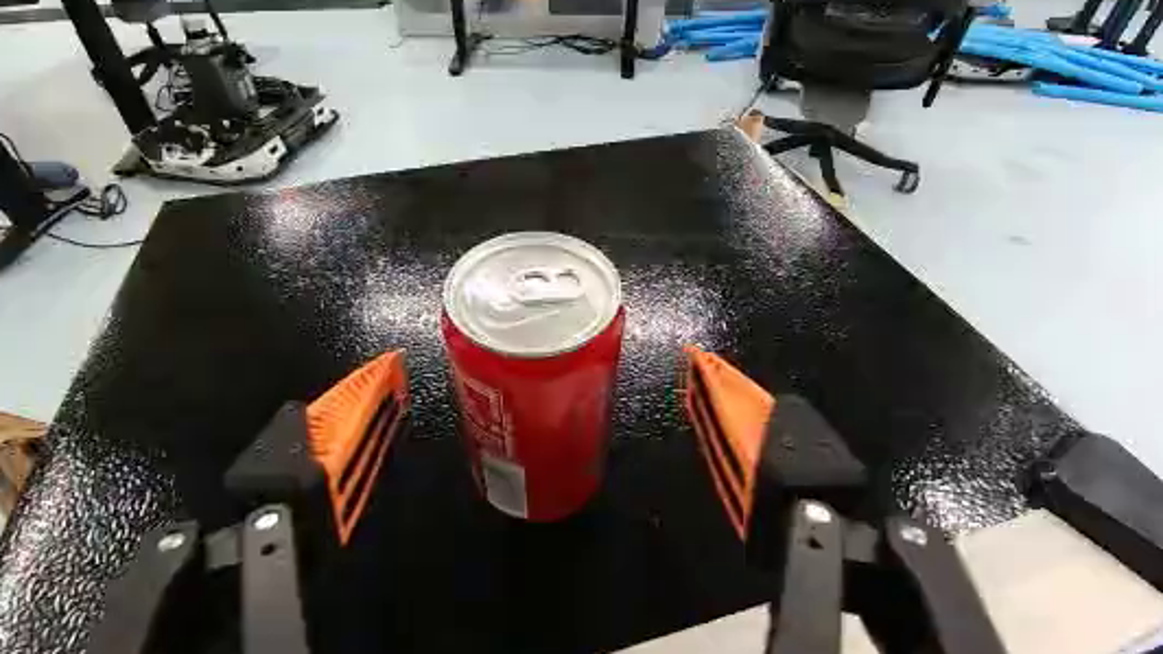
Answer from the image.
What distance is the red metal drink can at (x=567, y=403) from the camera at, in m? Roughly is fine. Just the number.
0.16
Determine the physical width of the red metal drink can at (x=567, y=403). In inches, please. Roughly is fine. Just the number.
2
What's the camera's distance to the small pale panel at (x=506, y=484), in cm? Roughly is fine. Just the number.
19
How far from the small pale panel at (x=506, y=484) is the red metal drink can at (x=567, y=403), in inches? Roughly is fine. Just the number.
2
